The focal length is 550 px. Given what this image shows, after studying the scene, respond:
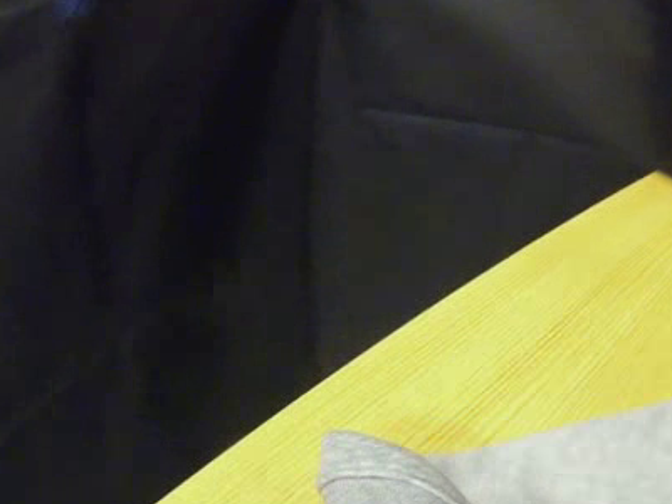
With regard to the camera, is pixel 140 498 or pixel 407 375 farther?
pixel 140 498

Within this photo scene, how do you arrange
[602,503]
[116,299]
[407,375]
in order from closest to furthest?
[602,503]
[407,375]
[116,299]

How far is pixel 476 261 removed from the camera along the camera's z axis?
64.4 cm

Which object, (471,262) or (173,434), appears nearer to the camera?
(173,434)

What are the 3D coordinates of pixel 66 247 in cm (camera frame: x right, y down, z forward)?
(-22.2, -2.0, 40.4)

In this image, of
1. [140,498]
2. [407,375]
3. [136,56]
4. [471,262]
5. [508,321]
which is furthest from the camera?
[471,262]

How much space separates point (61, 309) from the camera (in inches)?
16.39

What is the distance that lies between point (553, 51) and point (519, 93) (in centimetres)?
6.5

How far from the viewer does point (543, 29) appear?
1.620ft

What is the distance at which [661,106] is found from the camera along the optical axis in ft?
1.606

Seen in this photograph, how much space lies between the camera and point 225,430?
643 millimetres

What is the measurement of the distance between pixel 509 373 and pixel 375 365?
0.065 metres

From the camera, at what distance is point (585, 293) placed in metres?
0.302

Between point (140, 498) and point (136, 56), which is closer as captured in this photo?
point (136, 56)

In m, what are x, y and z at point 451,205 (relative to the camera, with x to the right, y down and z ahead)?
(0.130, -0.063, 0.621)

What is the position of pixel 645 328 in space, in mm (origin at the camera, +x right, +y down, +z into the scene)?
(179, 45, 272)

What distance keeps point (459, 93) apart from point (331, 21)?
0.558 ft

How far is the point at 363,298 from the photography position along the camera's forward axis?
0.727m

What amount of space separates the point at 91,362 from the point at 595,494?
0.437 meters

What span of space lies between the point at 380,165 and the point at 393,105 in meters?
0.083

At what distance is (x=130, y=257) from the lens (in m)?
0.465

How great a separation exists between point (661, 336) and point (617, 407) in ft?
0.256

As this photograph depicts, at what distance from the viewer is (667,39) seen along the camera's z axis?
0.448 meters
